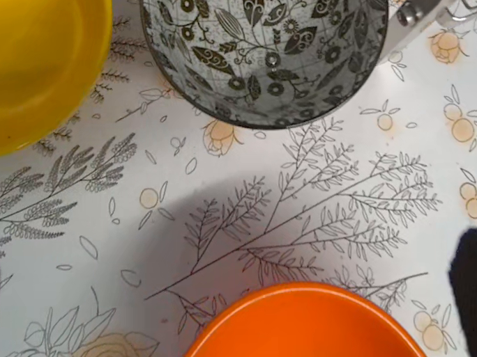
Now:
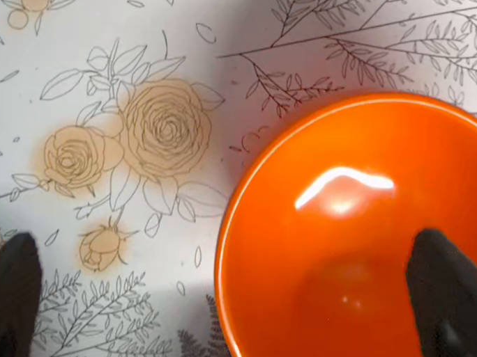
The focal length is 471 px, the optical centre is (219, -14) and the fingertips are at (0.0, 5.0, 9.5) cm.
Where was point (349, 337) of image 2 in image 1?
out of view
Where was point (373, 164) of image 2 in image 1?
out of view
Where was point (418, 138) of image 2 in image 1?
[316, 325]
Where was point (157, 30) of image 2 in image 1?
[86, 288]
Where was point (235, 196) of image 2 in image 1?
out of view
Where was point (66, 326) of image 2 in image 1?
out of view
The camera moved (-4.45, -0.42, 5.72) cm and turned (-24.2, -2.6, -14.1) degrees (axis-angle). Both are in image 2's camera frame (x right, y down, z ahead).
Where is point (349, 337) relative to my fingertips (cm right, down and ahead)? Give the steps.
Same point in image 1: out of view, so can't triangulate
Depth by eye ≈ 19.7 cm
Right of the camera ≈ 5.4 cm
Down from the camera ≈ 13.8 cm
Offset = (right, down, depth) - fingertips = (5.4, 13.8, 19.7) - (0.0, 5.0, 9.5) = (5.4, 8.8, 10.2) cm
Between the fingers? no
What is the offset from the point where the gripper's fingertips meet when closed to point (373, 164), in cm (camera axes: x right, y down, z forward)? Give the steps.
Same point in image 1: out of view, so can't triangulate
Depth by eye ≈ 20.0 cm
Right of the camera ≈ 6.5 cm
Down from the camera ≈ 7.1 cm
Offset = (right, down, depth) - fingertips = (6.5, 7.1, 20.0) - (0.0, 5.0, 9.5) = (6.5, 2.1, 10.5) cm
Between the fingers? no
